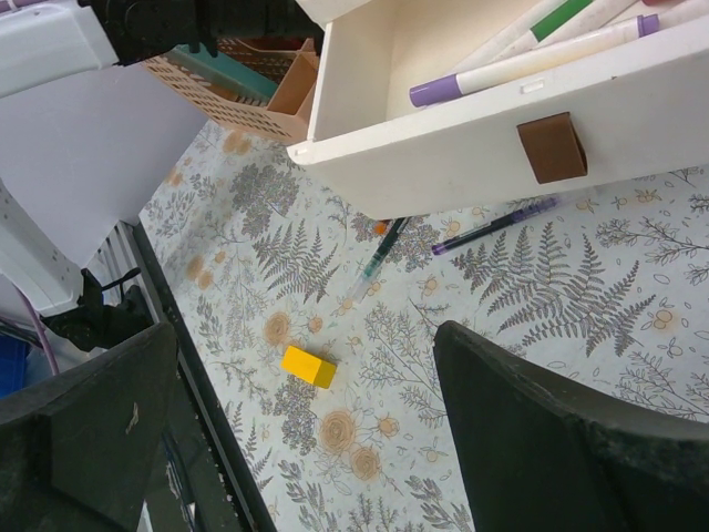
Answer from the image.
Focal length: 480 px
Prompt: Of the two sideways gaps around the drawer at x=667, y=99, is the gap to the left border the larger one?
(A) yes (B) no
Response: A

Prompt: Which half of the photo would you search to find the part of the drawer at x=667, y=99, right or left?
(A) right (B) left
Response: A

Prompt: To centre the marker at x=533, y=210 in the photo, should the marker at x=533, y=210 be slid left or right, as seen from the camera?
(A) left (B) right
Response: A

